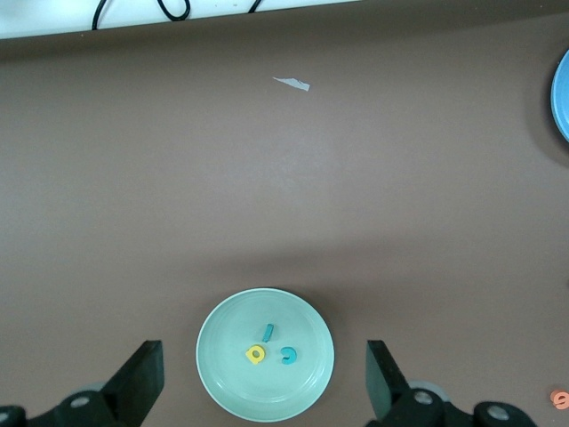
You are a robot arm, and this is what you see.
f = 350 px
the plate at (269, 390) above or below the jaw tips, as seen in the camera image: below
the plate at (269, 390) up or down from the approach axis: down
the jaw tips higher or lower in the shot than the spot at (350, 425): higher
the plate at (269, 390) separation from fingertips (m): 0.402
